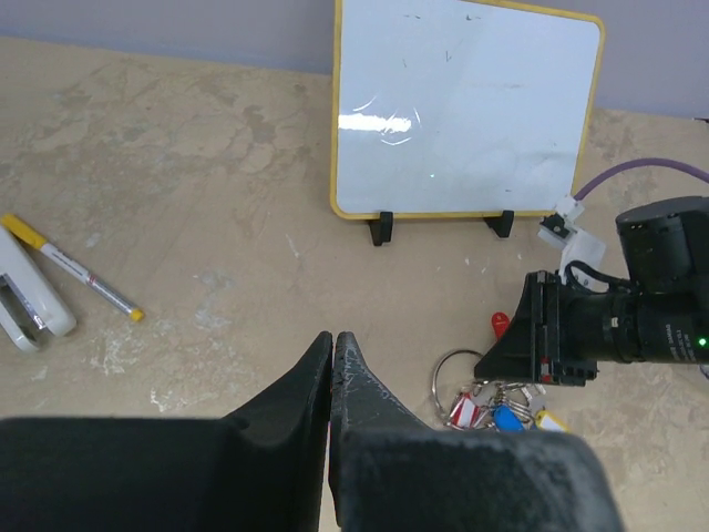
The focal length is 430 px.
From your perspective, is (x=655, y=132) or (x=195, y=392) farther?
(x=655, y=132)

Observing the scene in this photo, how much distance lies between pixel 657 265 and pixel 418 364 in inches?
8.95

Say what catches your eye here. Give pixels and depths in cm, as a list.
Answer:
- yellow-capped marker (72, 267): 36.5 cm

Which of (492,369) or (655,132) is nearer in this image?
(492,369)

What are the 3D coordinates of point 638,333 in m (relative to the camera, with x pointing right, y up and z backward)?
(0.210, -0.048, -0.321)

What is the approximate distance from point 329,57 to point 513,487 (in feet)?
1.723

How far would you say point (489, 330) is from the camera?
0.472 meters

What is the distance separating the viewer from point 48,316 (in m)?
0.335

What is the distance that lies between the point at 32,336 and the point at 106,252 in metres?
0.088

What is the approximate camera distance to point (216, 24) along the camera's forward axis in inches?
16.98

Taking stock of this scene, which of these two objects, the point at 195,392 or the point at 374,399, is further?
the point at 195,392

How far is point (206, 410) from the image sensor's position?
0.372 metres

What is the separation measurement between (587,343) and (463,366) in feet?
0.436

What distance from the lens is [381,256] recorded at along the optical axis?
46.0 centimetres

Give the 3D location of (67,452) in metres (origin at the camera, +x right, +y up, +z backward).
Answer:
(-0.021, -0.013, -0.031)

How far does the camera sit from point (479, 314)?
0.474 meters

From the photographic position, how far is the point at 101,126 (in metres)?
0.414

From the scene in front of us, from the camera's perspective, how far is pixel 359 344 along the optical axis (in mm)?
427
